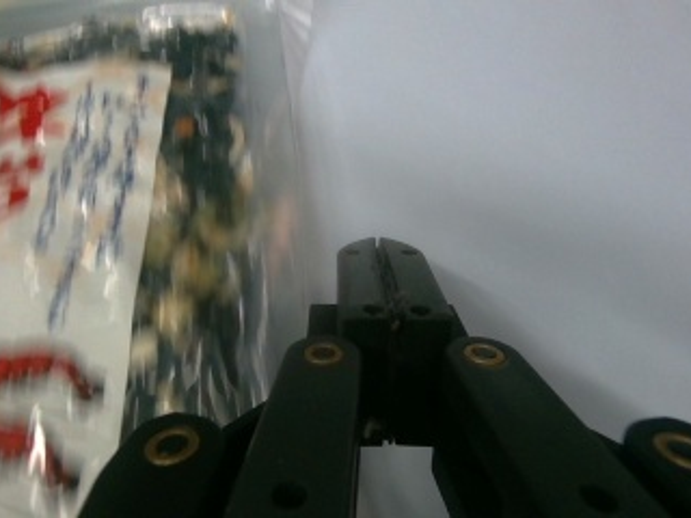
Q1. i need the depth for the red-and-white label @ <35, 268>
Use millimetres. Digits only.
A1. 124

Q2. What's the distance from my viewpoint to the spot at pixel <124, 128>? Use millimetres. Digits only.
A2. 143

Q3. How far does the camera sit from the spot at pixel <491, 404>? Use millimetres. Digits only.
A3. 61

Q4. what depth is the spot at pixel <577, 141> at
Use millimetres. Digits only.
A4. 129

